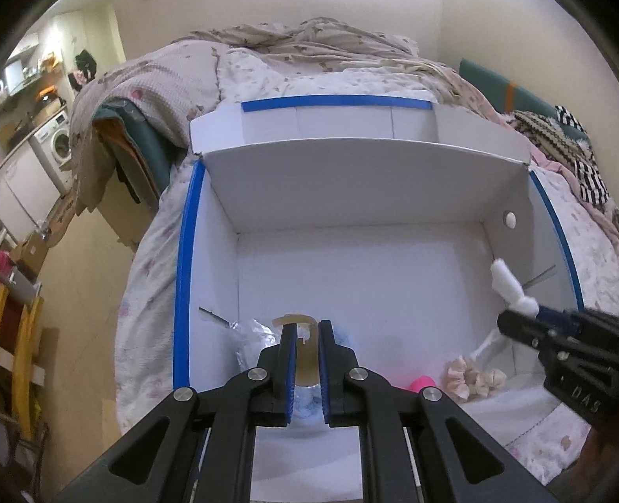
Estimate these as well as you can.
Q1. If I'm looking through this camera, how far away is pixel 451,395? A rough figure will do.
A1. approx. 18 centimeters

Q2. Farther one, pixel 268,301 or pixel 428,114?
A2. pixel 428,114

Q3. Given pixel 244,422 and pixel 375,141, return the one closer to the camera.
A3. pixel 244,422

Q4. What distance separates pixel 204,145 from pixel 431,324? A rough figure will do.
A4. approx. 28 centimeters

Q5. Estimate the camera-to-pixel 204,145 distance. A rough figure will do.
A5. approx. 17 centimeters

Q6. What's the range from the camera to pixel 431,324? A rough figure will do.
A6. approx. 22 centimeters

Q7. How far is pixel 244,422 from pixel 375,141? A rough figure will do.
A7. approx. 18 centimeters

